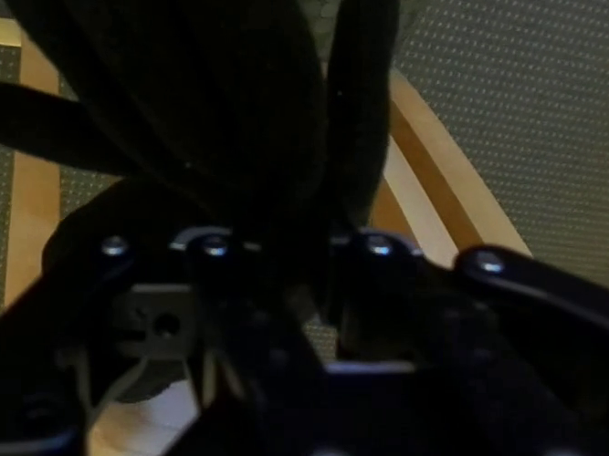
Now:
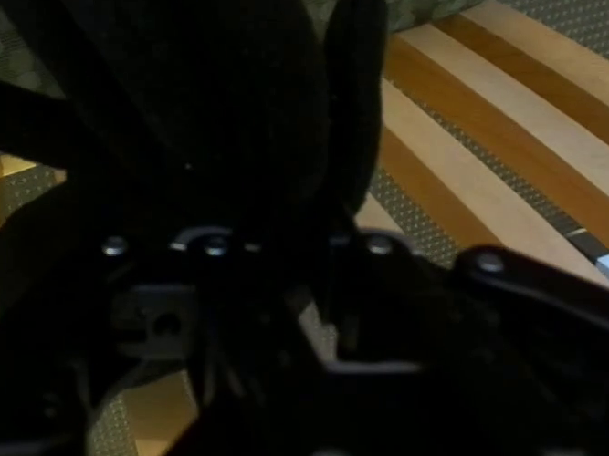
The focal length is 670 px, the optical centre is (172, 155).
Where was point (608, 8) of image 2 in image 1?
[518, 165]
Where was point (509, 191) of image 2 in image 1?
hidden
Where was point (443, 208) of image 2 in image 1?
hidden
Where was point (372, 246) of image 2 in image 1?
on the gripper
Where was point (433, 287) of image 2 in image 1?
on the gripper
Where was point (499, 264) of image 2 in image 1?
on the gripper
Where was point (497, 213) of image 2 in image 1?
hidden
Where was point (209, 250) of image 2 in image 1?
on the gripper
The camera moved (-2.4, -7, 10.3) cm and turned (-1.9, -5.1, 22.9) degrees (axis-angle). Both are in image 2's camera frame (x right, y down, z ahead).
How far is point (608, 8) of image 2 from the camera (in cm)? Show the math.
Match in image 1: (518, 165)
Lens distortion: small
With the camera's turn undone = (518, 165) rotated by (1.9, 5.1, -22.9) degrees = (568, -12)
Parallax in x = 568 - 608 = -40 px
Pixels from centre = 568 - 172 = 396 px
Depth = (focal length * move right - pixels from centre * move ahead) / parallax = (670 * (-2.4) - 396 * 10.3) / (-40) = (-1608 - 4078.8) / (-40) = -5686.8 / (-40) = 142.2 cm
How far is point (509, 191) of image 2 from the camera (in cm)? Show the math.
Match in image 1: hidden, so can't triangulate
Depth by eye: about 34.0 cm
